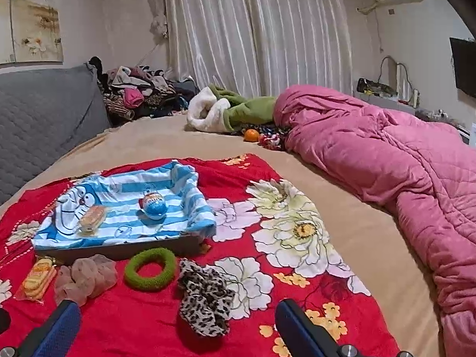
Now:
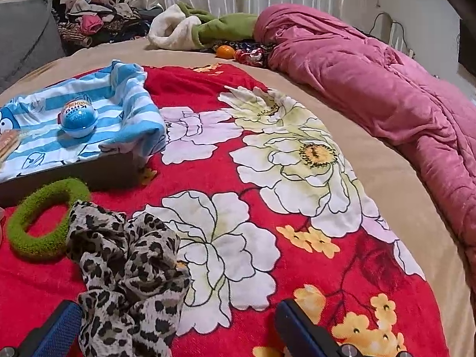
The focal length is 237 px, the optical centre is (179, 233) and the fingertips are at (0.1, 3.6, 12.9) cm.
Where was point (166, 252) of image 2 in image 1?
[221, 283]
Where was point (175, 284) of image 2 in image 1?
[229, 294]
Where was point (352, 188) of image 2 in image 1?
[323, 248]
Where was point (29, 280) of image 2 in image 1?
[142, 300]
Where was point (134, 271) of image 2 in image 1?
[212, 289]
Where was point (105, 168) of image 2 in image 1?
[182, 243]
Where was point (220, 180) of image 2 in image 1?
[245, 251]
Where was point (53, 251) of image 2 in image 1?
[158, 285]
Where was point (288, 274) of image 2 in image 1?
[277, 294]
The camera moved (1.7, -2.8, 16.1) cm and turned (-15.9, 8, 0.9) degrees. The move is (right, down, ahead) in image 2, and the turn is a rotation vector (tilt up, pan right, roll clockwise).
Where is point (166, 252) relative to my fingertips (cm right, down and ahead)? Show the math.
In image 1: (221, 283)
Lens distortion: too large to triangulate
Depth by eye ≈ 11.8 cm
Right of the camera = (x - centre x) × depth / focal length = (166 - 179) × 11.8 / 237 = -0.6 cm
Down from the camera = (y - centre y) × depth / focal length = (252 - 233) × 11.8 / 237 = 0.9 cm
From the fingertips = (right, down, depth) - fingertips = (-0.6, 0.9, 11.8) - (0.1, 3.6, 12.9) = (-0.7, -2.7, -1.1) cm
Would closing now pinch that exact spot? no
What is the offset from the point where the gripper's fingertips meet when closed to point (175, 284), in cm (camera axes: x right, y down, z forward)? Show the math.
In image 1: (229, 294)
Lens distortion: too large to triangulate
Depth by eye ≈ 11.4 cm
Right of the camera = (x - centre x) × depth / focal length = (175 - 179) × 11.4 / 237 = -0.2 cm
Down from the camera = (y - centre y) × depth / focal length = (284 - 233) × 11.4 / 237 = 2.5 cm
From the fingertips = (right, down, depth) - fingertips = (-0.2, 2.5, 11.4) - (0.1, 3.6, 12.9) = (-0.3, -1.1, -1.5) cm
Would closing now pinch that exact spot? maybe
